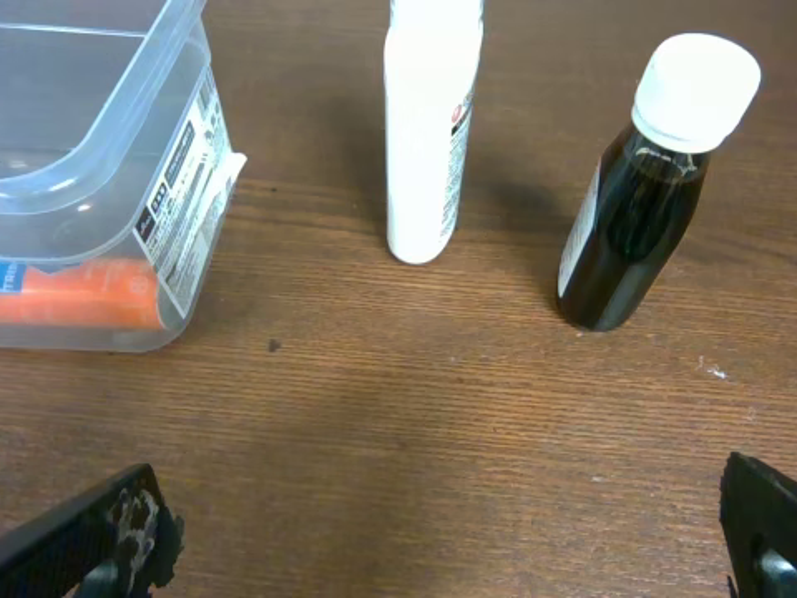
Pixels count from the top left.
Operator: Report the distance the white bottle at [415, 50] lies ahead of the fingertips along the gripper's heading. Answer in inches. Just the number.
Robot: 4.4
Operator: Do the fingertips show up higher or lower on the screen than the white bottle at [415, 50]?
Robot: Lower.
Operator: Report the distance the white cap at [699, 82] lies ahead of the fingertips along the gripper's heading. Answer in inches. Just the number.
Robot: 3.5
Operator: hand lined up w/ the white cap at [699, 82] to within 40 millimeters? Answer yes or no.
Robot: No.
